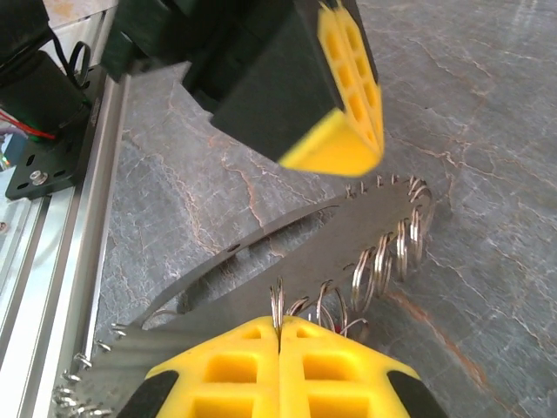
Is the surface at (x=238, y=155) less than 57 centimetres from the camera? yes
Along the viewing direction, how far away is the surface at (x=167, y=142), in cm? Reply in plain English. Its depth is about 29.9 centimetres.
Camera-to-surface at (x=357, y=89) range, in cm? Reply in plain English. That's 12.9 centimetres.
